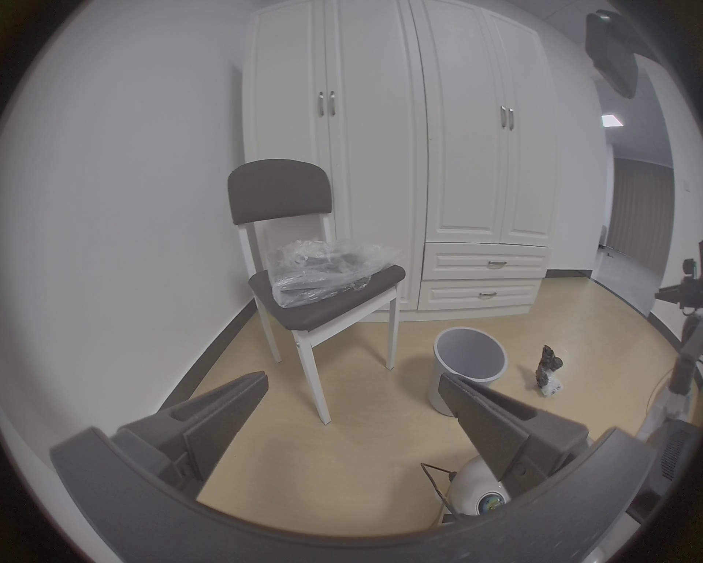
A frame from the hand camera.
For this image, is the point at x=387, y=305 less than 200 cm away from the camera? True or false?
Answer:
True
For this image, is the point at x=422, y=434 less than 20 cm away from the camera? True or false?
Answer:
False
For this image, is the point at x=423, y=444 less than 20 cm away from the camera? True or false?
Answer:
False
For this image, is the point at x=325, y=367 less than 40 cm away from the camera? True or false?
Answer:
False
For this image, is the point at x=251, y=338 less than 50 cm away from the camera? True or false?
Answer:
False
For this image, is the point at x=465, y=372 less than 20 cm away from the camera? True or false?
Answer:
False
